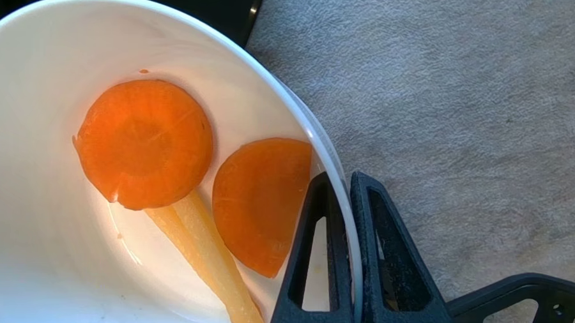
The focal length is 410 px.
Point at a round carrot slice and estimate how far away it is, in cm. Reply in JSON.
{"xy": [142, 141], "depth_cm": 13.2}
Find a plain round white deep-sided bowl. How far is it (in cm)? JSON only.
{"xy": [103, 312], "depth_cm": 14.7}
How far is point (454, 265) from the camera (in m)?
0.800
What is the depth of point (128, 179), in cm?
13.4
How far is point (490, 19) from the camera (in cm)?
67.9
